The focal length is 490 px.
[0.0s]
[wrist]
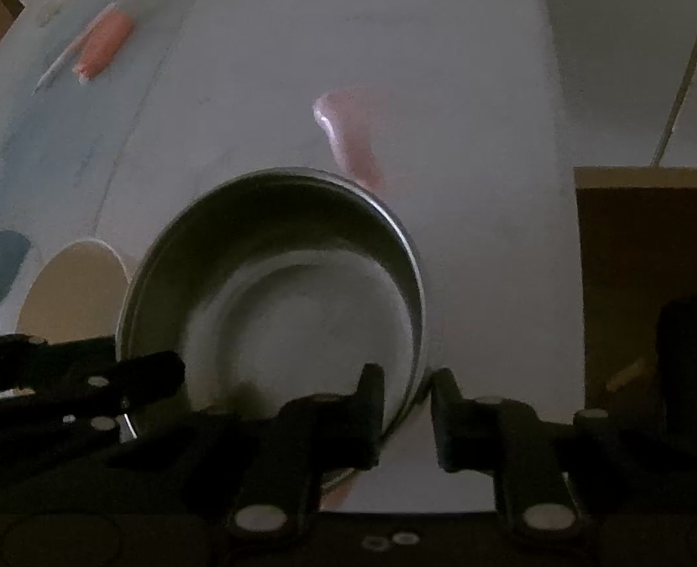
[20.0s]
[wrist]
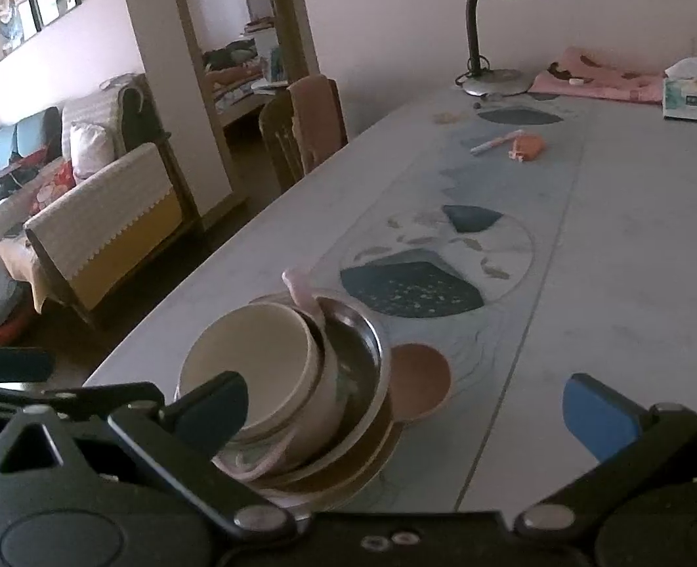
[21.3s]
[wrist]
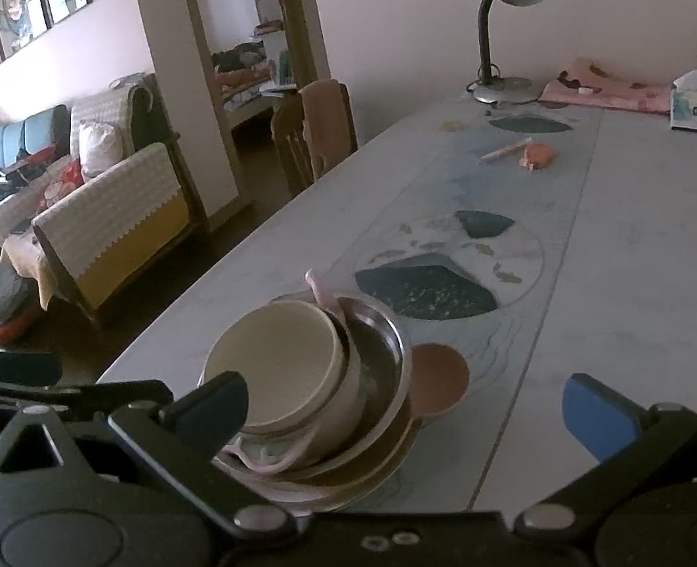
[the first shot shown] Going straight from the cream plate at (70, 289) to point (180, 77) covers 20cm.
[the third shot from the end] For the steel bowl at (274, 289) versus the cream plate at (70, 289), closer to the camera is the steel bowl.
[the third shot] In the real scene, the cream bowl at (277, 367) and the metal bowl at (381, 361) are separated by 8cm, point to point.
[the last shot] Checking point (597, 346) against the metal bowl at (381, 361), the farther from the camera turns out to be point (597, 346).
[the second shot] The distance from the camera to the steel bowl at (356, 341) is 38cm.
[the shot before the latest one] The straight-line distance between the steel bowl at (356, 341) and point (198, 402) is 28cm.
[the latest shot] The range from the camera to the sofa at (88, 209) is 185cm.
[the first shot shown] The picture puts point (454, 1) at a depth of 31cm.
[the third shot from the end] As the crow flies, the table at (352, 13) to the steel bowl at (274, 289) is 25cm.
